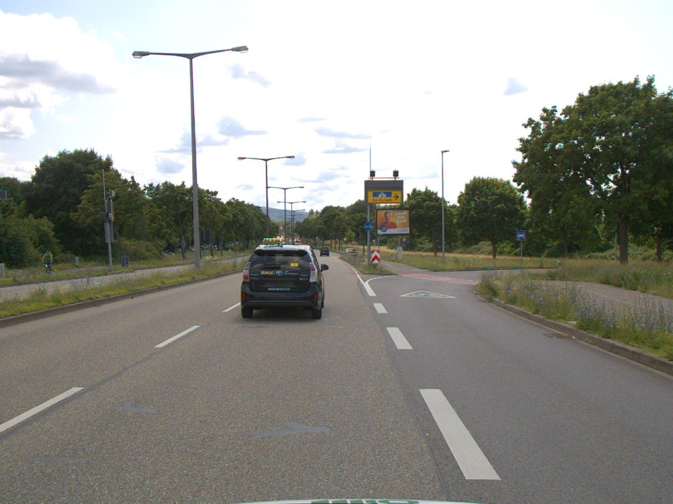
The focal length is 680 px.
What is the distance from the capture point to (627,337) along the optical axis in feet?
35.9

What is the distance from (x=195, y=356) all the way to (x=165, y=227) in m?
70.5

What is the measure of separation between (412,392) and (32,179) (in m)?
76.1

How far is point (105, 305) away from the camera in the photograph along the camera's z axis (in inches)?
661

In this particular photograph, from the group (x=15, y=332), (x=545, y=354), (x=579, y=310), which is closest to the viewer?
(x=545, y=354)

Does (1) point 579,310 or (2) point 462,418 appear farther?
(1) point 579,310

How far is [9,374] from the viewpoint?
791cm

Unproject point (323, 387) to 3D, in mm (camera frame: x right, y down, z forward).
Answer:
(-142, 1390, 7326)

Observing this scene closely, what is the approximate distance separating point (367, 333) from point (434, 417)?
5845mm

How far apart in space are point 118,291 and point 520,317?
11.0 metres

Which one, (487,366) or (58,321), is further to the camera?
(58,321)

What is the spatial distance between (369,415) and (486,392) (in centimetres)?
160

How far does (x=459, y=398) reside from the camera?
688 centimetres

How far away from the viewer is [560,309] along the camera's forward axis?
14.7 metres

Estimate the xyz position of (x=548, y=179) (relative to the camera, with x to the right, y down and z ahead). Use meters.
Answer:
(13.78, -4.47, 44.29)

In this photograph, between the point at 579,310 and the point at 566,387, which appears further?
the point at 579,310

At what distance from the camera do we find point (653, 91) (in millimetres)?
47028

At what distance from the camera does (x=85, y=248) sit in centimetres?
7246

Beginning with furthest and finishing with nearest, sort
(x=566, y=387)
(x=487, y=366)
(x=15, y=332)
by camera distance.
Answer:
1. (x=15, y=332)
2. (x=487, y=366)
3. (x=566, y=387)

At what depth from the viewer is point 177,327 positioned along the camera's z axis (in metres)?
12.5

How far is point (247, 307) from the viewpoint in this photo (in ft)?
46.5

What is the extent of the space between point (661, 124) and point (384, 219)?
3551 cm

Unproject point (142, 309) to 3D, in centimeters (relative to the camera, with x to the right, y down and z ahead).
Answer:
(-456, 130, 1595)
